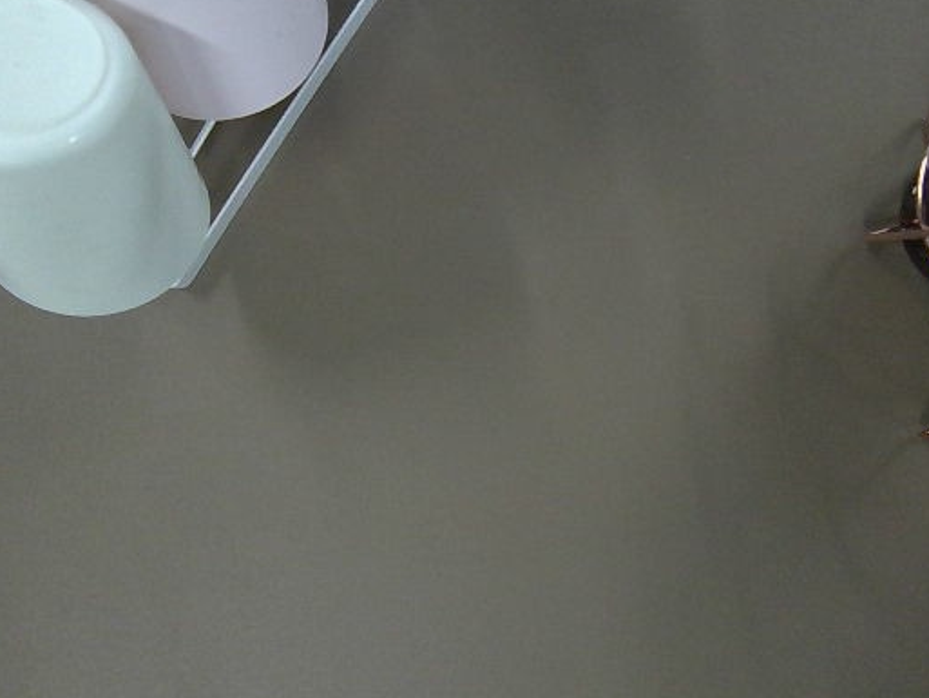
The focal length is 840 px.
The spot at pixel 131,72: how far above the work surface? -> 14.3 centimetres.
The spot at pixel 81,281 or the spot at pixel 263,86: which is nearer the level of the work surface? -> The spot at pixel 263,86.
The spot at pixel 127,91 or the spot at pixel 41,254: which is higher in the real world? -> The spot at pixel 127,91.
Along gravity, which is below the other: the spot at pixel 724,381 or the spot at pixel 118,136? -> The spot at pixel 724,381.
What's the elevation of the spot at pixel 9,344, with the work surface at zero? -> 0.0 centimetres.
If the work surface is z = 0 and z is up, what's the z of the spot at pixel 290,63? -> 8.3 centimetres.
